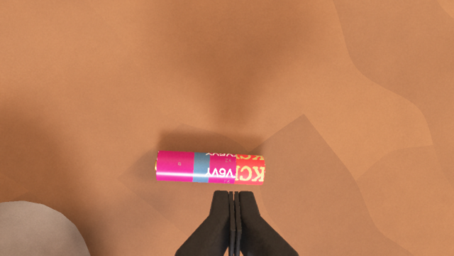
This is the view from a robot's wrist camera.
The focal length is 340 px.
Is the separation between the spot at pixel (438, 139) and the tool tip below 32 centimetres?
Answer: Yep.
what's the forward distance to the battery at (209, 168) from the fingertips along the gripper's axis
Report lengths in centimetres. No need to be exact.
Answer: 3 centimetres.
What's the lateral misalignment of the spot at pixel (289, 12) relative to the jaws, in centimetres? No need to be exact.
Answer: 3 centimetres to the right.
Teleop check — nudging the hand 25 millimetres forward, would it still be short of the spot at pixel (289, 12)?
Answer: Yep.
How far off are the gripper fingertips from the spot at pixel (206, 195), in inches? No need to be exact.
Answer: 2 inches.
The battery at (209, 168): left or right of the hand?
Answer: Left.
